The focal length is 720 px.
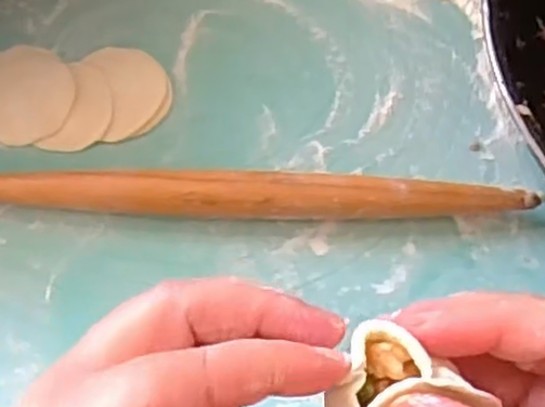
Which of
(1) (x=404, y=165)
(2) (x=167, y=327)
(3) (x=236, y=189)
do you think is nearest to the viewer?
(2) (x=167, y=327)

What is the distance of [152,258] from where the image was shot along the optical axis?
0.40 m

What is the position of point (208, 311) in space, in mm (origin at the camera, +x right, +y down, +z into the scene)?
(-17, 28, 185)

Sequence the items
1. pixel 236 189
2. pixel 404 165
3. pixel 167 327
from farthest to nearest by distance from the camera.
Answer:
pixel 404 165 → pixel 236 189 → pixel 167 327

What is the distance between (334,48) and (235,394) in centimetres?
31.7

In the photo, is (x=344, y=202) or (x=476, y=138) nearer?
(x=344, y=202)

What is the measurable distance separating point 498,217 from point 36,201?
256mm

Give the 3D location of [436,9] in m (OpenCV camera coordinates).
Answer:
(0.102, -0.122, 0.460)

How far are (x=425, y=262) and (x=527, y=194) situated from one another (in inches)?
2.54

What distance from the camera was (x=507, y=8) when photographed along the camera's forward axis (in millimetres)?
395

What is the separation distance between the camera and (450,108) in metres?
0.43

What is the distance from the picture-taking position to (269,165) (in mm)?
417

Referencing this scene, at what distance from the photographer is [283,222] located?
0.41m

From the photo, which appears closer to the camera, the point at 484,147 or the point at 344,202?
the point at 344,202

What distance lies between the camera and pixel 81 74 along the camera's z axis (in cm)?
42.7

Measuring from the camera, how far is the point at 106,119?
0.42 m

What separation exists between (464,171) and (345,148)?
6.9 centimetres

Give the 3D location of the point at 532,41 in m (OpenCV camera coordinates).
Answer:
(0.151, -0.094, 0.431)

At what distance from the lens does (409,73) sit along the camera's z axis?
0.44m

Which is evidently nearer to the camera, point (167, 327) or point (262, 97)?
point (167, 327)

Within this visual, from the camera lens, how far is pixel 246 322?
0.19 metres

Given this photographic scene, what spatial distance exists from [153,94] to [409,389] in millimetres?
289

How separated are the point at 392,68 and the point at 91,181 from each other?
7.66 inches
